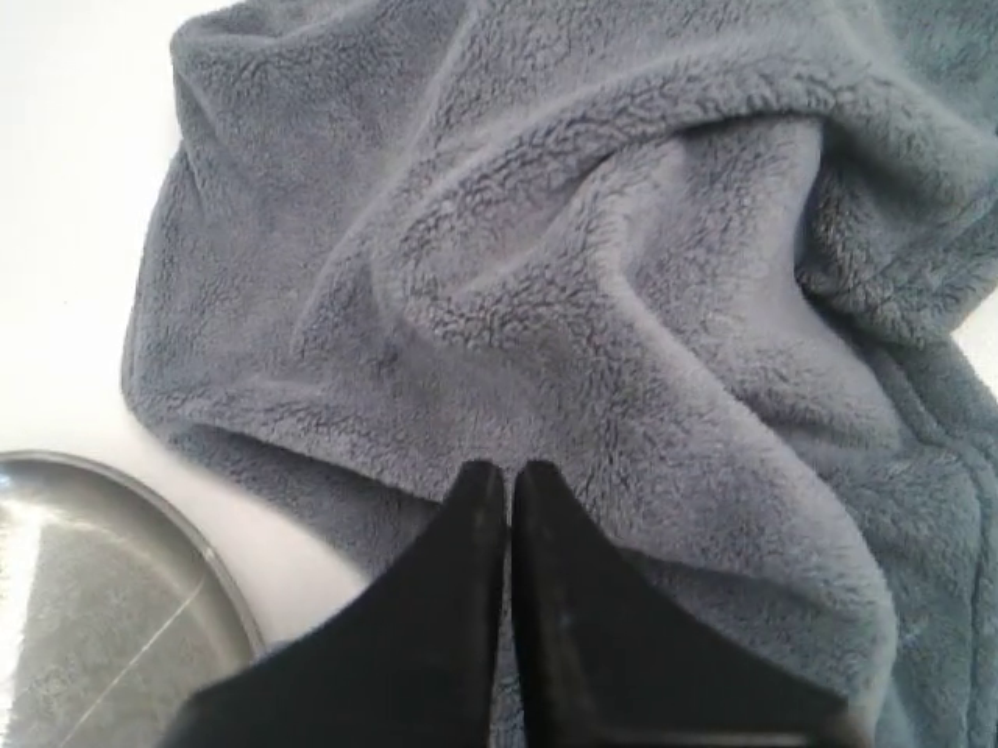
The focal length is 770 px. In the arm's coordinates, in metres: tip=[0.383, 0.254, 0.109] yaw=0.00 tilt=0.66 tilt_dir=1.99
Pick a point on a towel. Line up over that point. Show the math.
Towel: pixel (666, 248)
Going straight down, the gripper lands at: (610, 546)
Gap right in the picture ~ 0.024 m
Gap up in the picture ~ 0.065 m
Picture right, in the arm's axes = (cos(yaw), sin(yaw)) = (cos(0.00), sin(0.00)) = (1.000, 0.000)
Picture up, in the arm's axes = (-sin(yaw), cos(yaw)) = (0.000, 1.000)
Move = gap right * picture right + gap up * picture up = 0.024 * (1.000, 0.000) + 0.065 * (0.000, 1.000) = (0.024, 0.065) m
Target = tip + move = (0.383, 0.254) + (0.024, 0.065) = (0.407, 0.319) m
Distance to move = sqrt(0.024**2 + 0.065**2) = 0.069 m
Already lined up (within 0.02 m)? 0.069 >= 0.02, so no
